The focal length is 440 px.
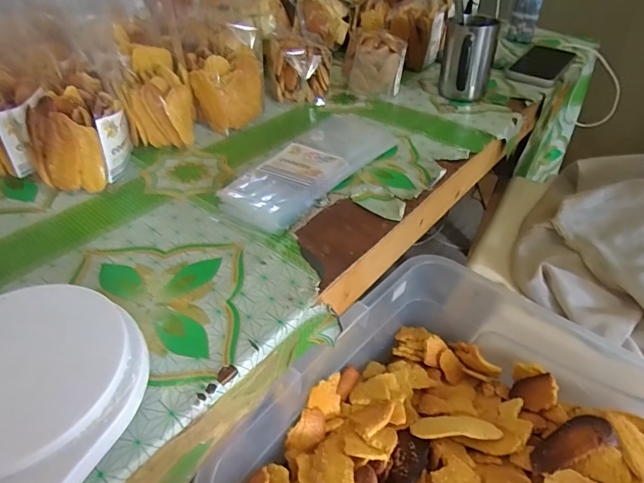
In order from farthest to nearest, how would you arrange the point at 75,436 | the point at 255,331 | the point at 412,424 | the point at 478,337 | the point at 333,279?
the point at 478,337
the point at 412,424
the point at 333,279
the point at 255,331
the point at 75,436

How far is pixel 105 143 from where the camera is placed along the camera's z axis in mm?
464

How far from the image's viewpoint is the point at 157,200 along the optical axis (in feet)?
1.622

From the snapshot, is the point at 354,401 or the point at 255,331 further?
the point at 354,401

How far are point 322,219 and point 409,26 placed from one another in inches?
19.06

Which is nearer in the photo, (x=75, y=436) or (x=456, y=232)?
(x=75, y=436)

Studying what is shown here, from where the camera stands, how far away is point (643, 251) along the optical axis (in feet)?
1.936

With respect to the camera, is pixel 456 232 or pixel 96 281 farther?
pixel 456 232

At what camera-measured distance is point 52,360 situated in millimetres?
294

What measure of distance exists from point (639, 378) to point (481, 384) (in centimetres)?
18.3

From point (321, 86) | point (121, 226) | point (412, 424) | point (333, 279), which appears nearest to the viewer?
point (333, 279)

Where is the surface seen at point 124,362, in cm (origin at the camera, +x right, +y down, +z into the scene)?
(-13.1, 8.0, 29.5)

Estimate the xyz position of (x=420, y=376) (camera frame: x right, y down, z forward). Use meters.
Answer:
(0.133, 0.181, 0.589)

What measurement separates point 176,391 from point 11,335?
11.8cm

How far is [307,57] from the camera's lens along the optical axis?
63.8cm

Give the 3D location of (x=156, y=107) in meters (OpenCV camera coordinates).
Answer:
(-0.197, -0.160, 0.529)

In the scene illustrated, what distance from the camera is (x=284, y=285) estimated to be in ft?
1.271

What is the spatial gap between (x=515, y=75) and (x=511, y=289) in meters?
0.397

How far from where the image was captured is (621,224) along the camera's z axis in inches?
24.58

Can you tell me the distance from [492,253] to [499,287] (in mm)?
66

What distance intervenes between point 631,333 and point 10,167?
2.423ft

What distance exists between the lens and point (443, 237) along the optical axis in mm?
1363

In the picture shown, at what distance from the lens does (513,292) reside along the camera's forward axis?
579 millimetres
